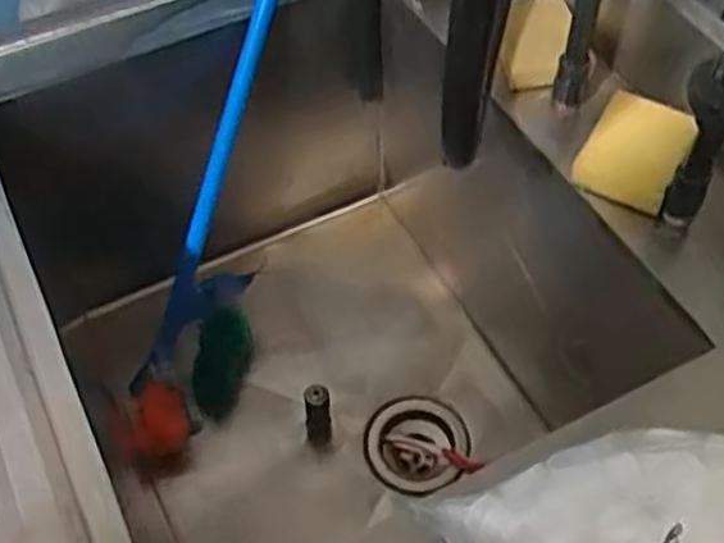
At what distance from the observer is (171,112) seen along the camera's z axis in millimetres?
906

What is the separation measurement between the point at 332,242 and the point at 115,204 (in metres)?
0.30

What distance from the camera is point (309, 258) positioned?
1.14 metres

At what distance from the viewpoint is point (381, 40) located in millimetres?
965

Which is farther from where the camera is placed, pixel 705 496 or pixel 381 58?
pixel 381 58

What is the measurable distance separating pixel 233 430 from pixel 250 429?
0.03 meters

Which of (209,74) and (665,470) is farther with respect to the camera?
(209,74)

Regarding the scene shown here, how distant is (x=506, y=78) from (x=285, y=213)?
0.45 metres

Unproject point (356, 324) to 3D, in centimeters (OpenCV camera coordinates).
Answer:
(-0.7, 7.3, 116.3)

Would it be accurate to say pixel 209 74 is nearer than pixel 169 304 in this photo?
Yes

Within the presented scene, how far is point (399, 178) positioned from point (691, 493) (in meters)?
0.74

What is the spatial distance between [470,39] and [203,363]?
2.259ft

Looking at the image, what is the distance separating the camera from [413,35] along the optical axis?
95.5 cm

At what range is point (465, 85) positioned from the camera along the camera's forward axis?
48.7 centimetres

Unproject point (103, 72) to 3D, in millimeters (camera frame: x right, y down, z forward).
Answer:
(-268, -206, 877)

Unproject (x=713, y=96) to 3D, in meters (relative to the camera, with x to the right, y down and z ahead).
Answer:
(0.238, -0.118, 0.579)

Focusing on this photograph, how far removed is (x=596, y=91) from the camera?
790 mm

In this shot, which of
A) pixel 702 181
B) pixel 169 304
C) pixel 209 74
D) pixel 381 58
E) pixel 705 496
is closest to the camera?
pixel 705 496

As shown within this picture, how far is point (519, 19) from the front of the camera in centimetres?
80.3

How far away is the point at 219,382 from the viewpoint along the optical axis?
1018 mm

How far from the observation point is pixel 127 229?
1.03 metres

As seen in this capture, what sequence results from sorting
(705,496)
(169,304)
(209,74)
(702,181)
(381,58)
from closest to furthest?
(705,496)
(702,181)
(209,74)
(381,58)
(169,304)

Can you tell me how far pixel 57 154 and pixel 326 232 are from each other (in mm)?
379
